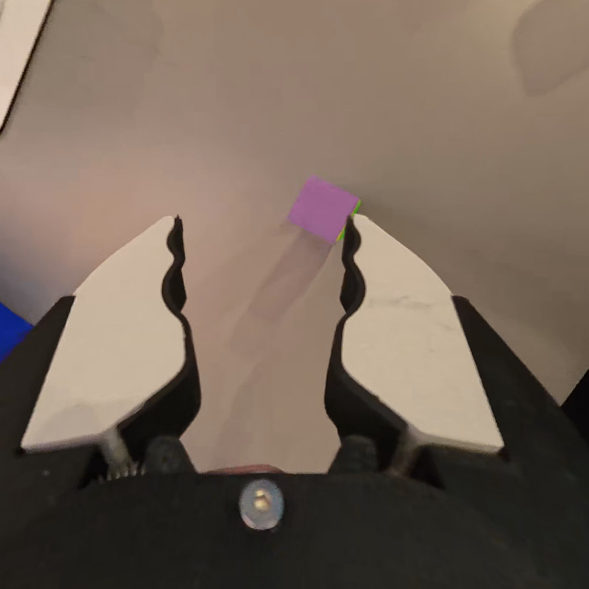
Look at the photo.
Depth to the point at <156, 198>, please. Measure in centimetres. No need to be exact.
Approximately 29 centimetres.
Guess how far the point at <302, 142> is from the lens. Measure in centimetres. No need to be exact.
Approximately 26 centimetres.
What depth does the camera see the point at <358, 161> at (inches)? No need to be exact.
Approximately 10 inches.
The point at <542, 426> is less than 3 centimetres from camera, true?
No.
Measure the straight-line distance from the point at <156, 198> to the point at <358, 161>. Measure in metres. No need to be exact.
Approximately 0.17 metres.
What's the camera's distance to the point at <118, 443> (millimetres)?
Approximately 63 millimetres.
